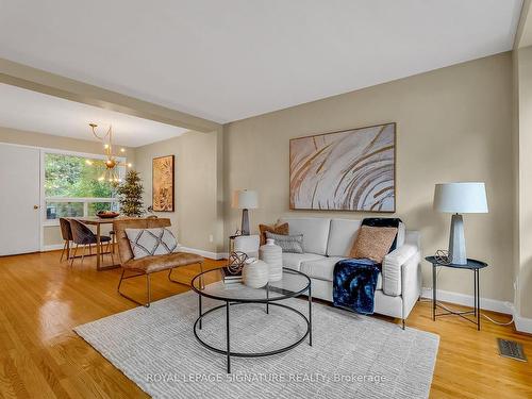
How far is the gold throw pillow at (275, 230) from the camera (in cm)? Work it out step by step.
Edge pixels: (259, 233), (288, 233)
Physical size ≈ 36.7 cm
Apparent size = 288 - 259 = 29 px
Focal length ≈ 270 px
Distance from the camera = focal length · physical size / apparent size = 270 · 36.7 / 29 = 341.7 cm
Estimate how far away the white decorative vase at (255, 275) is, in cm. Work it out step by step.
Edge pixels: (254, 257), (254, 288)
Physical size ≈ 23.2 cm
Apparent size = 288 - 257 = 31 px
Distance from the camera = focal length · physical size / apparent size = 270 · 23.2 / 31 = 202.1 cm
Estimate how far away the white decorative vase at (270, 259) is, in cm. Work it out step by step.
Edge pixels: (270, 238), (271, 282)
Physical size ≈ 36.3 cm
Apparent size = √((271 - 270)² + (282 - 238)²) = 44 px
Distance from the camera = focal length · physical size / apparent size = 270 · 36.3 / 44 = 222.8 cm
